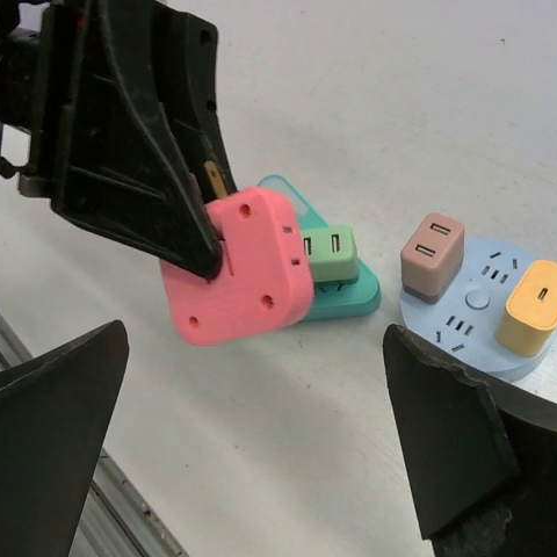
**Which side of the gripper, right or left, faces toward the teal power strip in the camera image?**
Right.

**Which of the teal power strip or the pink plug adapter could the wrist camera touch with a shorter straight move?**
The pink plug adapter.

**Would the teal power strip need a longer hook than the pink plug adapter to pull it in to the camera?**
Yes.

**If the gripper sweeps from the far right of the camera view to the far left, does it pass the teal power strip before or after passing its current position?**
Before.

